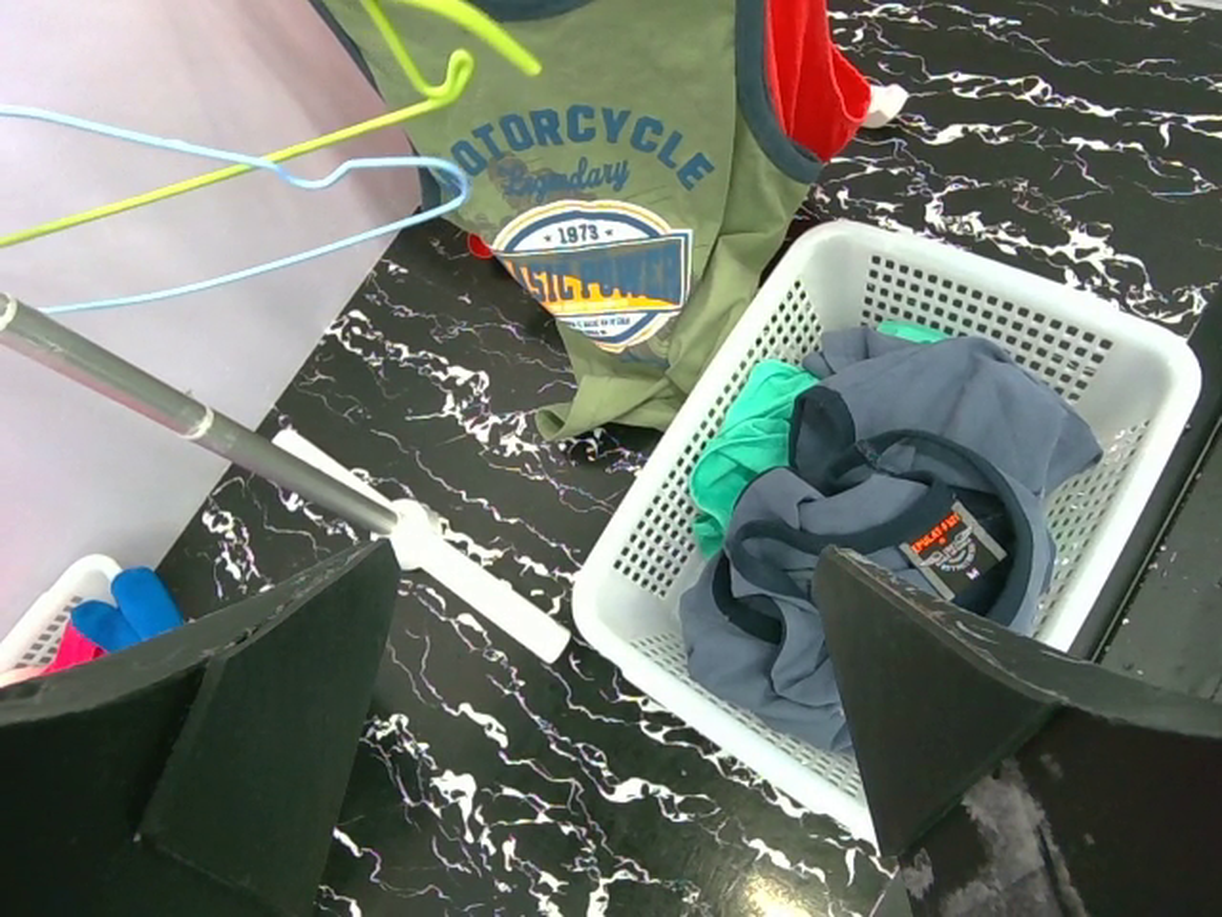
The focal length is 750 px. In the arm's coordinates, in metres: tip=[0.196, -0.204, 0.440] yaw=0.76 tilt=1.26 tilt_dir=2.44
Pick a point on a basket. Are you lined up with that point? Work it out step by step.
Basket: pixel (1131, 377)
Going straight down, the gripper lands at: (775, 695)
Error right in the picture ≈ 0.230 m
Error up in the picture ≈ 0.184 m
Picture right, in the arm's axes = (cos(yaw), sin(yaw)) = (cos(0.76), sin(0.76)) = (0.725, 0.689)
Picture up, in the arm's axes = (-sin(yaw), cos(yaw)) = (-0.689, 0.725)
Move = error right × picture right + error up × picture up = 0.230 × (0.725, 0.689) + 0.184 × (-0.689, 0.725) = (0.040, 0.292) m
New position = tip + move = (0.196, -0.204) + (0.040, 0.292) = (0.236, 0.088) m
Length of the move = √(0.040² + 0.292²) = 0.295 m
Lined up (within 0.02 m)? 0.295 ≥ 0.02, so no
